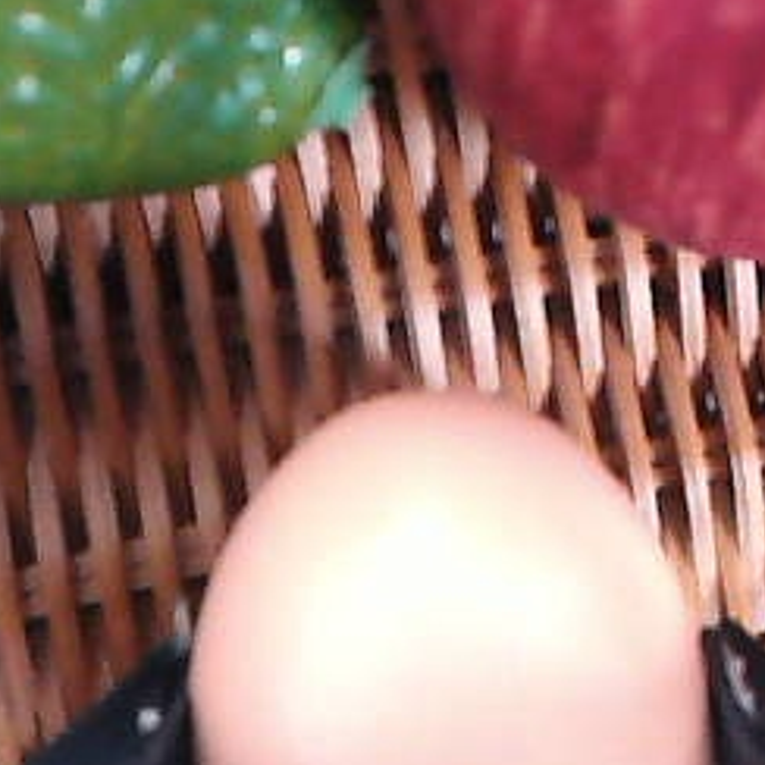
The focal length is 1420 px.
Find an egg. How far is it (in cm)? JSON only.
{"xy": [449, 666], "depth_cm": 9.9}
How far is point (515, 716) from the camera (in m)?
0.099
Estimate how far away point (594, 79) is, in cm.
8.6
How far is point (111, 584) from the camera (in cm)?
13.9
